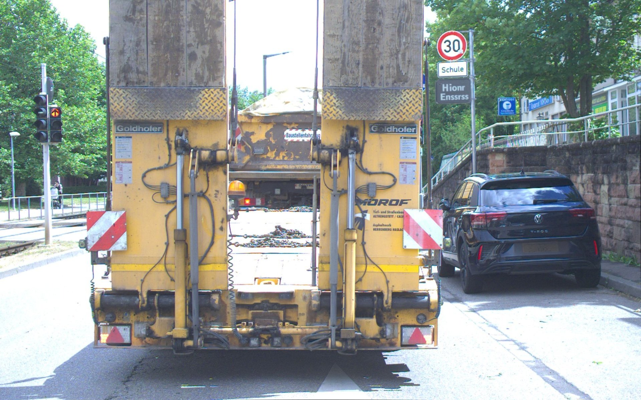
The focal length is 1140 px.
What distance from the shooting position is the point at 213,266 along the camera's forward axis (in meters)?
8.22

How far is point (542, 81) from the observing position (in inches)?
991

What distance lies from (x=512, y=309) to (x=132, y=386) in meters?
6.01

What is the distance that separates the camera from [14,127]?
223 feet

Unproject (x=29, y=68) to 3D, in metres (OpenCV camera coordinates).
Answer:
(-16.44, -7.20, 65.13)

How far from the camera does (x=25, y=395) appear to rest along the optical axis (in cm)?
814

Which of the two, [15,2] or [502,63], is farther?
[15,2]

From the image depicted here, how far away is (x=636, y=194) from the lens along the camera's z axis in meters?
16.7

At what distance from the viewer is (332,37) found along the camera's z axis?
26.6ft

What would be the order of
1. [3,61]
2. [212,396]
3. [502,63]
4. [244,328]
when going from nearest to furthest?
[212,396] < [244,328] < [502,63] < [3,61]

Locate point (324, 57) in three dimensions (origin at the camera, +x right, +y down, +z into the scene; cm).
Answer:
(4, -98, 809)

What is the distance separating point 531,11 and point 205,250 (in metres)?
18.3

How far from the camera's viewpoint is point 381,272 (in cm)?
827

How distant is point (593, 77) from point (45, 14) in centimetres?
4610

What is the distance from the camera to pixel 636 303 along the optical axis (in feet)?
43.8

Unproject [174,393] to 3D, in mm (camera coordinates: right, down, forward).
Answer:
(-1035, 1406, 8200)

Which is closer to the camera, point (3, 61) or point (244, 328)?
point (244, 328)

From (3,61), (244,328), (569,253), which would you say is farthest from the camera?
(3,61)

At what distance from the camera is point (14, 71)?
64.4 meters

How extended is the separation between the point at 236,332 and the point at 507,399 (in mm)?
1992

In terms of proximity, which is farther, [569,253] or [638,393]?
[569,253]

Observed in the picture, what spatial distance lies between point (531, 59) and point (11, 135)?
4550 centimetres

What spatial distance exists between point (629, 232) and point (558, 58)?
816 cm
